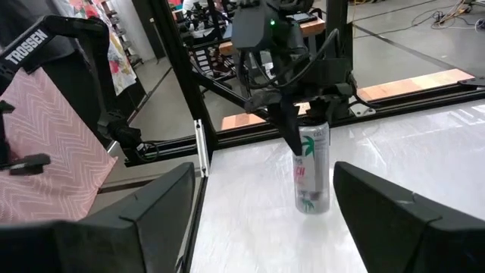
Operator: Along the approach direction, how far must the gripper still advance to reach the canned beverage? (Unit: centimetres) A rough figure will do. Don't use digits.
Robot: twenty-five centimetres
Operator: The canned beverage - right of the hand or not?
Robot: yes
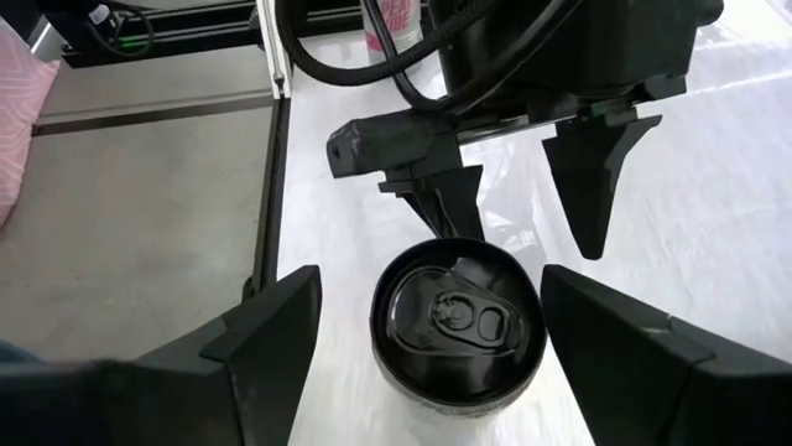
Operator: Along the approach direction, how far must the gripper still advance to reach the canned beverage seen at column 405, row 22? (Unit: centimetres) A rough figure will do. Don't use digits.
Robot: thirty-three centimetres
